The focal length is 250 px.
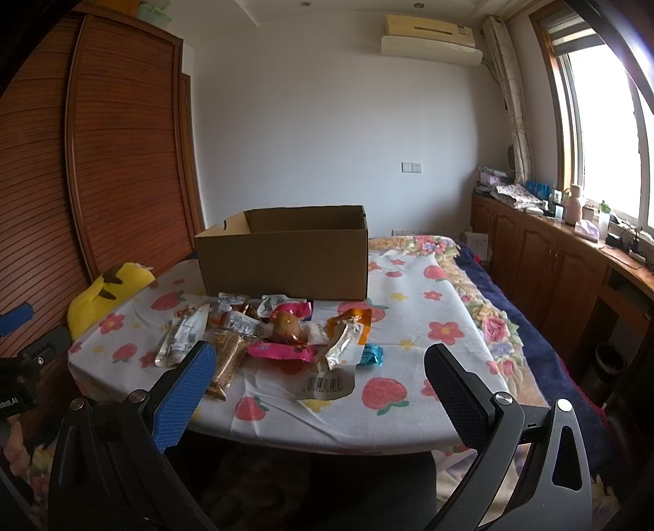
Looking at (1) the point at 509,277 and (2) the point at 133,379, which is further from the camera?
(1) the point at 509,277

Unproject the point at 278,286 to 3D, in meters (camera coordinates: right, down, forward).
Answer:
(-0.073, 0.028, 0.435)

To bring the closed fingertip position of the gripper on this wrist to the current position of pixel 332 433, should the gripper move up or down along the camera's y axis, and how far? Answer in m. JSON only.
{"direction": "down", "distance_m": 0.117}

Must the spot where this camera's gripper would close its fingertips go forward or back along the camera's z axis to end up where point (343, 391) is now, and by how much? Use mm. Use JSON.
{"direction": "forward", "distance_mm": 96}

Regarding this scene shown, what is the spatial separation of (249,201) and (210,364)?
2.323m

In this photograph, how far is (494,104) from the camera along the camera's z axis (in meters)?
1.512

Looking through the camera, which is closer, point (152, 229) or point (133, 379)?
point (133, 379)

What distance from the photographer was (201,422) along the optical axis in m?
0.209

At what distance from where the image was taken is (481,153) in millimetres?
1757

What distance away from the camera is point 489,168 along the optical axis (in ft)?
5.879

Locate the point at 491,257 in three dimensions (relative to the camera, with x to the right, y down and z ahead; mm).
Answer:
(1365, -110, 1671)

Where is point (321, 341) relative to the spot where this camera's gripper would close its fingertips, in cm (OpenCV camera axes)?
(0.1, 5.0, 17.2)

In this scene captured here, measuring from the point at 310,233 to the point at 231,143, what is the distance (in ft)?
6.967

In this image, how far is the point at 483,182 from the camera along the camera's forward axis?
172.2cm

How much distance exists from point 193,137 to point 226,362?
8.218ft

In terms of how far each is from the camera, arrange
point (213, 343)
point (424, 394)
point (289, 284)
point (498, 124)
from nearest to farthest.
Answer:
point (424, 394) → point (213, 343) → point (289, 284) → point (498, 124)

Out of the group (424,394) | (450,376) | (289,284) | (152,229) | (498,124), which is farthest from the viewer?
(498,124)

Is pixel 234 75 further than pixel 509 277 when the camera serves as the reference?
Yes

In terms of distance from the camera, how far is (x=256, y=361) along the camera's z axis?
0.985ft

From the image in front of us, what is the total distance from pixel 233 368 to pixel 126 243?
2.996 feet

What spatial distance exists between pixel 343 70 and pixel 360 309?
216.8cm

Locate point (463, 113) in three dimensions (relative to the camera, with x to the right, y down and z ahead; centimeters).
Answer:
(126.5, -138.7, 163.2)

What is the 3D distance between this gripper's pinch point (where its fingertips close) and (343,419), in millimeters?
143

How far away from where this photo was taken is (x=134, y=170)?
811 mm

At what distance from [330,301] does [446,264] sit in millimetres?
943

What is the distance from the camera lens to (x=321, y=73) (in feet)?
5.442

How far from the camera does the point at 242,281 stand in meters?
0.440
